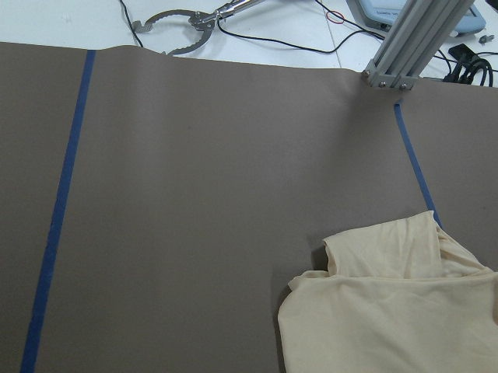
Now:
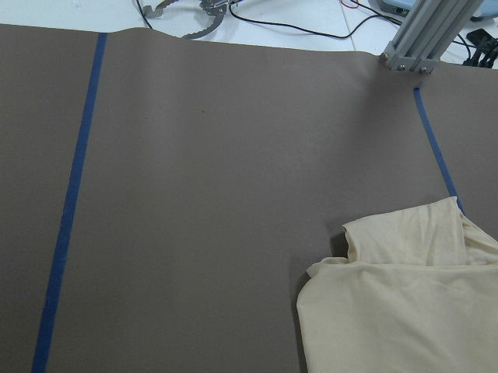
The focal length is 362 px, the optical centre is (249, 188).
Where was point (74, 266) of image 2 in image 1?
[60, 281]
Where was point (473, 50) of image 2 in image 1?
[453, 65]
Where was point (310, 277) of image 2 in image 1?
[291, 290]
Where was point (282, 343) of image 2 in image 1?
[263, 355]
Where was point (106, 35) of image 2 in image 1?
[95, 52]
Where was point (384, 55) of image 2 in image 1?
[365, 72]
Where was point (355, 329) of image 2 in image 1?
[333, 340]
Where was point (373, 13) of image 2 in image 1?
[358, 29]
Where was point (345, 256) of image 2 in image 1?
[325, 269]
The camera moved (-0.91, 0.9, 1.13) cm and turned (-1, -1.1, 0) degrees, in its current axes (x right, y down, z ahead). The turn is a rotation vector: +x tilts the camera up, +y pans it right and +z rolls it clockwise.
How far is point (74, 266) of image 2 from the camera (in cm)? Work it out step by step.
Match in image 1: (60, 281)
Lens distortion: small
With the camera's turn undone = (60, 281) rotated by (1, 1.1, 0) degrees = (70, 273)
Shift in y = 273 - 266 = 7 px, too small to triangulate
Depth by eye ≈ 29.8 cm
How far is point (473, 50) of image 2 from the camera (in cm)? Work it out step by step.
Match in image 1: (453, 65)
Lens distortion: small
With the camera's turn undone = (453, 65) rotated by (1, 1.1, 0) degrees = (464, 56)
Shift in x = 464 - 473 = -9 px, too small to triangulate
Depth by eye ≈ 70.0 cm
